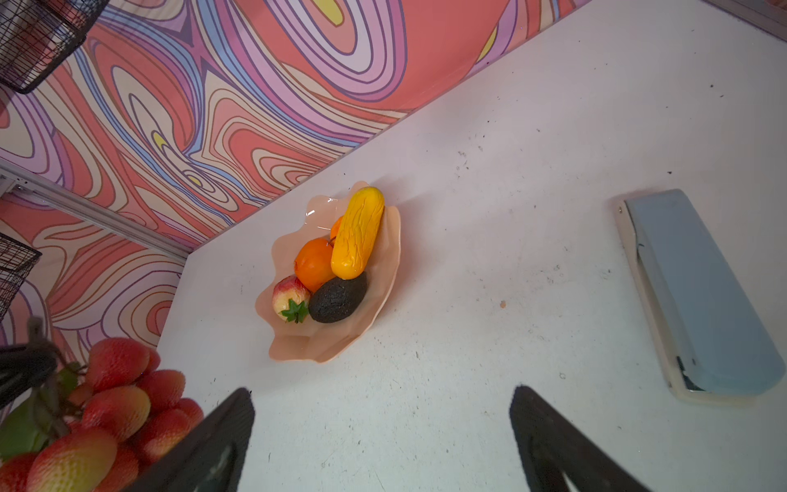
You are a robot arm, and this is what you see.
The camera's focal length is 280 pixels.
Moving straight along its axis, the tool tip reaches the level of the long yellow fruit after twenty-six centimetres.
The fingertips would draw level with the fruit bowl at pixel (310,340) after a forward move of twenty-two centimetres.
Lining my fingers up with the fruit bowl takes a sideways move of nine centimetres to the left.
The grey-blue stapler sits nineteen centimetres from the camera.
